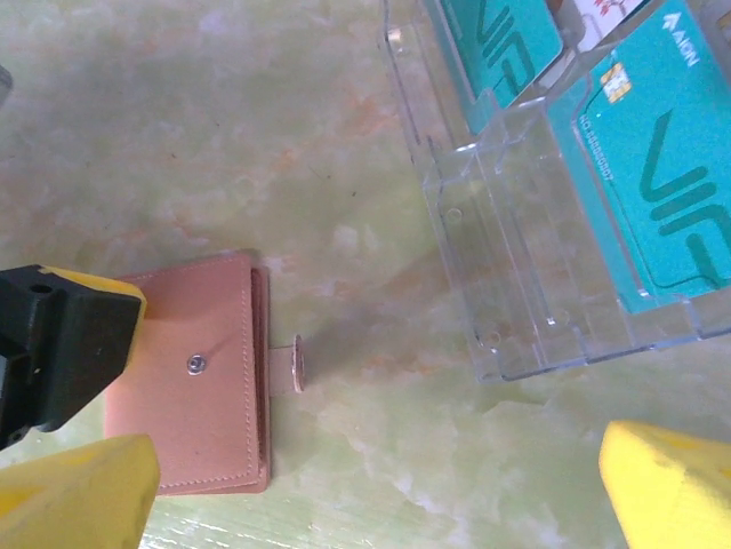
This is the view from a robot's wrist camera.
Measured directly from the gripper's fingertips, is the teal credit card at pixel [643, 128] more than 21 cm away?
No.
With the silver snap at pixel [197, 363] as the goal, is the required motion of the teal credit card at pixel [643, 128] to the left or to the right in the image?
Left.
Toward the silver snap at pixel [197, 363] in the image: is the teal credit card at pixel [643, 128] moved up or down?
Down.
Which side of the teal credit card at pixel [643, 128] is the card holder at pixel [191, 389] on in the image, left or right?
Left.
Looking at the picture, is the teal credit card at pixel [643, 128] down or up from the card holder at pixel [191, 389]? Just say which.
Up.
